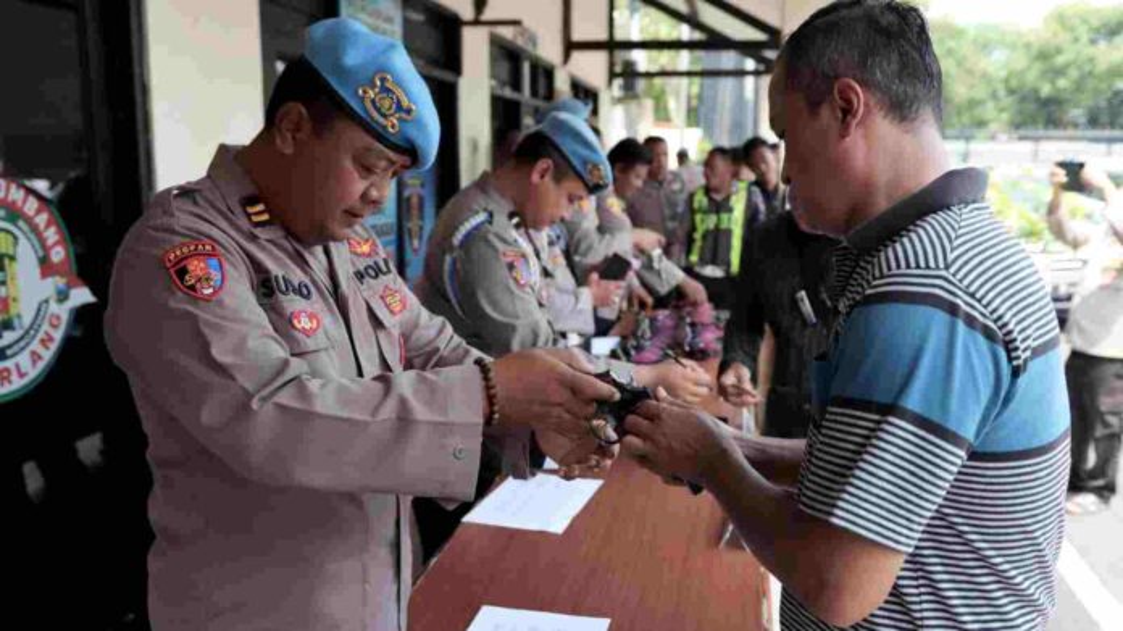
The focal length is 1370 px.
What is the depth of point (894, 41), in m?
1.532
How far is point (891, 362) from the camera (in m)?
1.460
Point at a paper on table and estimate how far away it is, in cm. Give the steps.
Pixel: (534, 504)
Endpoints: (465, 517), (602, 483)
Apparent size = √((602 − 465)² + (517 − 483)²) = 141 px
Actual size ≈ 24.5 cm
Distance = focal length × actual size ÷ apparent size = 1370 × 24.5 ÷ 141 = 238.0 cm
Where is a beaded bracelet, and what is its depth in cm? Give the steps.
Pixel: (489, 389)
Endpoints: (481, 357), (496, 423)
Apparent size = √((496 − 481)² + (423 − 357)²) = 68 px
Actual size ≈ 8.4 cm
Distance = focal length × actual size ÷ apparent size = 1370 × 8.4 ÷ 68 = 169.2 cm
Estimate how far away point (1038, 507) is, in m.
1.542
